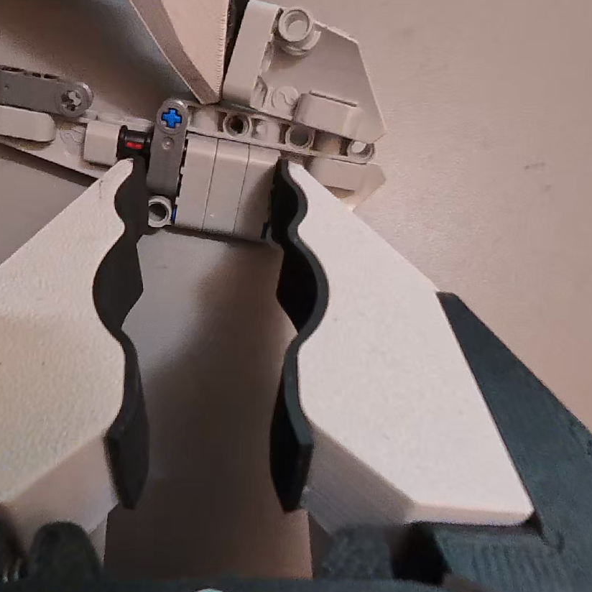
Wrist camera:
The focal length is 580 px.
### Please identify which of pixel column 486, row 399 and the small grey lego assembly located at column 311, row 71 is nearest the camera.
Pixel column 486, row 399.

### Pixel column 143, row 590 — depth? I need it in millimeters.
55 millimeters.

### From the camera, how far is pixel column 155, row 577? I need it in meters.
0.147 meters.

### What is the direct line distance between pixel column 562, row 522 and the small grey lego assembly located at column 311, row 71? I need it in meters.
0.105 meters.

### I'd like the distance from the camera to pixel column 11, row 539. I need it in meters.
0.064 meters.

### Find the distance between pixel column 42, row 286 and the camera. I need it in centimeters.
8.8 centimeters.

